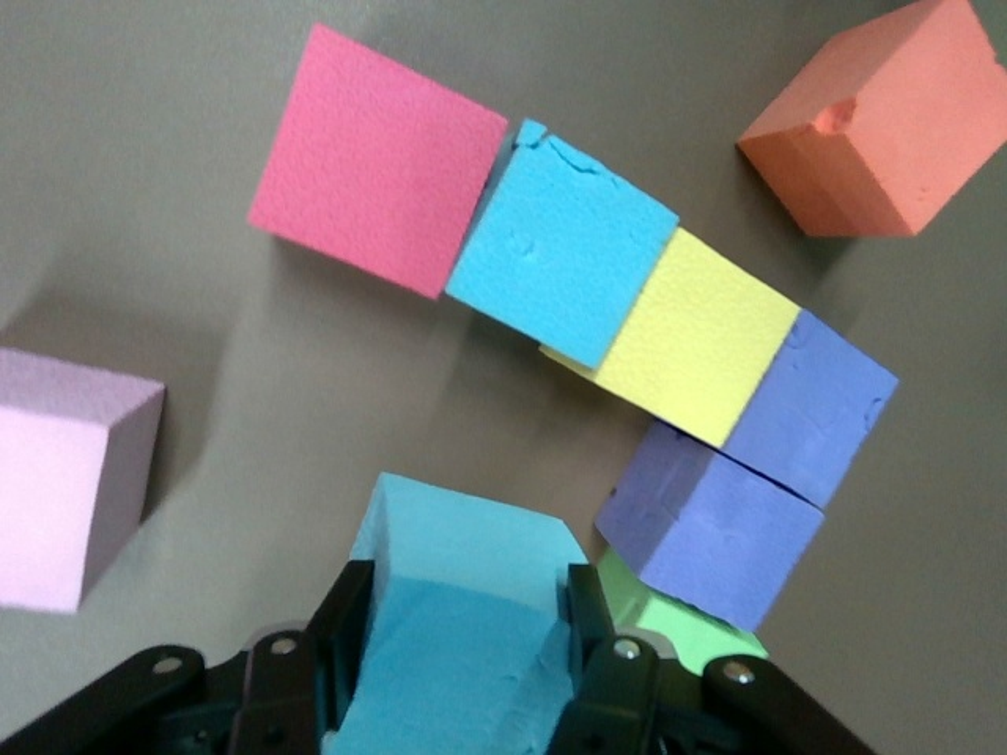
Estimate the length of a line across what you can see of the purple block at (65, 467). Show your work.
True span: about 8.4 cm
Endpoints: (42, 610), (83, 366)
Span in pixels = sqrt((83 - 42)^2 + (610 - 366)^2) = 247 px
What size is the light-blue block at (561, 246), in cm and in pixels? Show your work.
True span: about 5.8 cm
Endpoints: (517, 329), (604, 167)
Span in pixels = sqrt((604 - 517)^2 + (329 - 167)^2) = 184 px
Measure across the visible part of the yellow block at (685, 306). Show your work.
True span: about 5.8 cm
Endpoints: (630, 400), (717, 254)
Span in pixels = sqrt((717 - 630)^2 + (400 - 254)^2) = 170 px
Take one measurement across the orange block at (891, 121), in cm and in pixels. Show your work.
True span: about 8.1 cm
Endpoints: (820, 50), (958, 188)
Span in pixels = sqrt((958 - 820)^2 + (188 - 50)^2) = 195 px
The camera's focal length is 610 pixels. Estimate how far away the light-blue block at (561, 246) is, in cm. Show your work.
Distance = focal length * true span / span in pixels = 610 * 5.8 / 184 = 19.2 cm
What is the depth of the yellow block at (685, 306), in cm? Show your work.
Distance = focal length * true span / span in pixels = 610 * 5.8 / 170 = 20.8 cm
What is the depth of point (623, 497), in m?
0.28
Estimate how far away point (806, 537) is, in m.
0.24
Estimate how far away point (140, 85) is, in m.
0.21
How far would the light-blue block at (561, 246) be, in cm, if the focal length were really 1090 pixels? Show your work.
Distance = focal length * true span / span in pixels = 1090 * 5.8 / 184 = 34.4 cm
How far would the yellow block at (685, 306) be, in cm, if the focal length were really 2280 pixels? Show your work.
Distance = focal length * true span / span in pixels = 2280 * 5.8 / 170 = 77.8 cm
